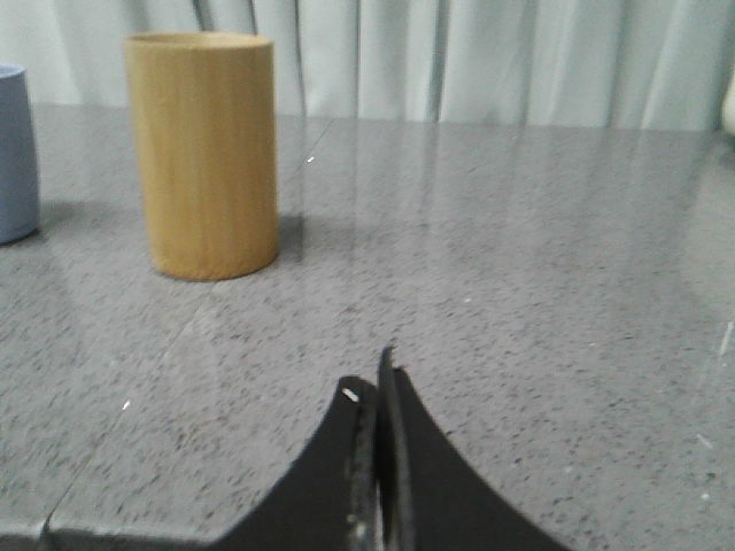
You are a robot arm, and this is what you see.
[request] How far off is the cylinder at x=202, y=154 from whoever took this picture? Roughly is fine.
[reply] ~30 cm
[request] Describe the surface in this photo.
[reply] It is a grey, speckled surface that looks like stone.
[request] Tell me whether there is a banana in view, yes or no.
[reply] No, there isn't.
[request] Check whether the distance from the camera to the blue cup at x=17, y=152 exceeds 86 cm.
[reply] no
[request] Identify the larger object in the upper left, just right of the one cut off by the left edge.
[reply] It is a tan cylinder that looks like wood or bamboo.
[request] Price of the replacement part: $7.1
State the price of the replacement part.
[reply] $7.1
